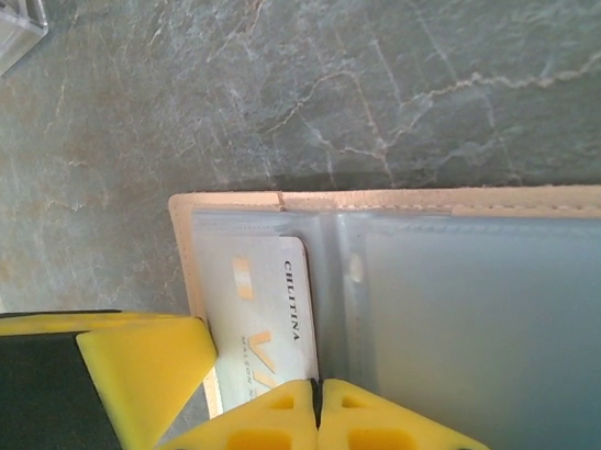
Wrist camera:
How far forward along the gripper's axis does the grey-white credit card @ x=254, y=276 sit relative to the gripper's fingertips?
Approximately 1.0in.
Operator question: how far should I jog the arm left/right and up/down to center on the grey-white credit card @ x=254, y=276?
0.7in to the left, 0.7in up.
